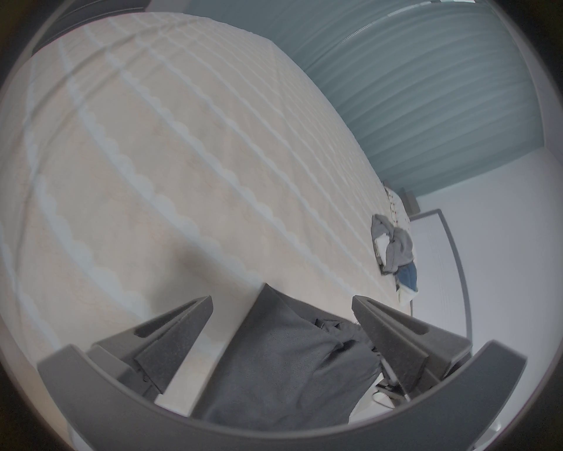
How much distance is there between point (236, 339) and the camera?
0.384ft

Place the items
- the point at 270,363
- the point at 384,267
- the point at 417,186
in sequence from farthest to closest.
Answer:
the point at 417,186, the point at 384,267, the point at 270,363

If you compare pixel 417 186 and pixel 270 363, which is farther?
pixel 417 186

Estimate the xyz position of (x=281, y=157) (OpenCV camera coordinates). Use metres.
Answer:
(0.002, -0.117, 0.247)

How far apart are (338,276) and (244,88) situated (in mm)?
415

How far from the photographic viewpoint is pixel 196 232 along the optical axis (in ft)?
0.424

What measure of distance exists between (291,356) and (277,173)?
24.3cm

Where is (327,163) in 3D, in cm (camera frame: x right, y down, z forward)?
(12.7, -16.7, 38.2)

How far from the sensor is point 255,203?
0.605ft

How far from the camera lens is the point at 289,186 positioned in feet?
0.785

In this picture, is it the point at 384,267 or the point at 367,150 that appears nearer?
the point at 384,267

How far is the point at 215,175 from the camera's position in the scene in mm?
157

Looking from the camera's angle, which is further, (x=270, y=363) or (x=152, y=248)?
(x=270, y=363)

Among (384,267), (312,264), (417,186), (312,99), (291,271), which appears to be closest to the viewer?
(291,271)

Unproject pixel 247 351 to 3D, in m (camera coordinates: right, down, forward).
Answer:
(-0.030, 0.115, 0.114)

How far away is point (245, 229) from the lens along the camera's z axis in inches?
6.53

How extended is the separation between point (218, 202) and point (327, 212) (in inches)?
8.59

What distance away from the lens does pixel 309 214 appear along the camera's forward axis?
0.255 m

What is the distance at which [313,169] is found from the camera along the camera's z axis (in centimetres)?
31.2

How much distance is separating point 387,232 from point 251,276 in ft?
1.784

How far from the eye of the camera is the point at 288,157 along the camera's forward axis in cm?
26.2

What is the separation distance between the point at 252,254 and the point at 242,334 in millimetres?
81

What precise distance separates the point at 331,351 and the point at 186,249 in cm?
24.4
